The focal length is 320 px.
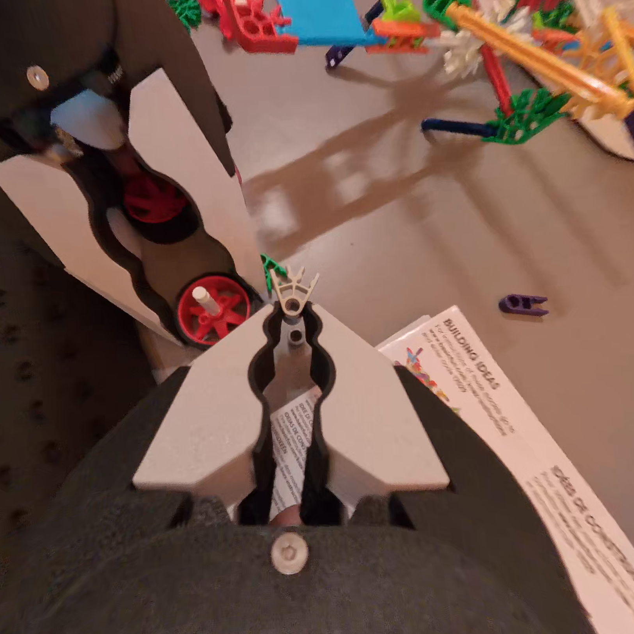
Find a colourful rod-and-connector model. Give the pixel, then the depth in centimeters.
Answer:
(487,40), 14.1 centimeters

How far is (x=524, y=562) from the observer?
0.172 feet

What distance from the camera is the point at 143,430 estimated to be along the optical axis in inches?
2.72

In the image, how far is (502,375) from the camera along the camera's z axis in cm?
15.7

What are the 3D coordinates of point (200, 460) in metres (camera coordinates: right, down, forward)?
(-0.025, 0.031, 0.064)

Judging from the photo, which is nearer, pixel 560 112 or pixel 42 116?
pixel 42 116

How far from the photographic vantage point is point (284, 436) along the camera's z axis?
157mm

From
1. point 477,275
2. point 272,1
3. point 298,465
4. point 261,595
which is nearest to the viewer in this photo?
point 261,595

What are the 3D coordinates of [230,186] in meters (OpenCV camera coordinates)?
(-0.038, -0.054, 0.134)

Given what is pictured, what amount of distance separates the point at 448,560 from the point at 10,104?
0.17 metres

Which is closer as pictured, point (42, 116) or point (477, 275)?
point (42, 116)

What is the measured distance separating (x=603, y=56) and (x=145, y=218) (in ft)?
0.74

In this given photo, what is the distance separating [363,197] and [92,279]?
6.25 inches

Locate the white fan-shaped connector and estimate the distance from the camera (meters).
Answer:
[294,293], 0.138 meters

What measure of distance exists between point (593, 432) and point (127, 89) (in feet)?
0.86

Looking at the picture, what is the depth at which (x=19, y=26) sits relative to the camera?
94 mm

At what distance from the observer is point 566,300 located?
0.19m

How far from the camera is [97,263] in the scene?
0.13m

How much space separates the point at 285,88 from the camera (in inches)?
9.04
